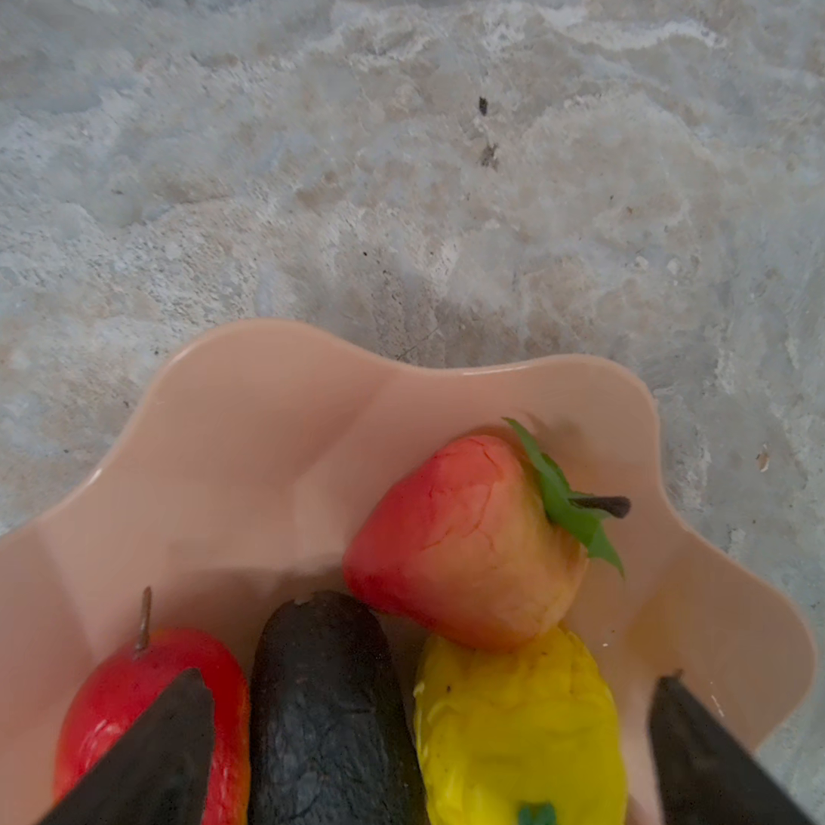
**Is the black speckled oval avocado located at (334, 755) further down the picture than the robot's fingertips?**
Yes

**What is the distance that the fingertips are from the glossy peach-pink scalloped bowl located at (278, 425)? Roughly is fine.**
~7 cm

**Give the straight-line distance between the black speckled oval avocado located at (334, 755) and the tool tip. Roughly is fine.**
~5 cm

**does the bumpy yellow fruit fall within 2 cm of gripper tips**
No

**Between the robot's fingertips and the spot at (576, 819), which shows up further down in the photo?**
The spot at (576, 819)

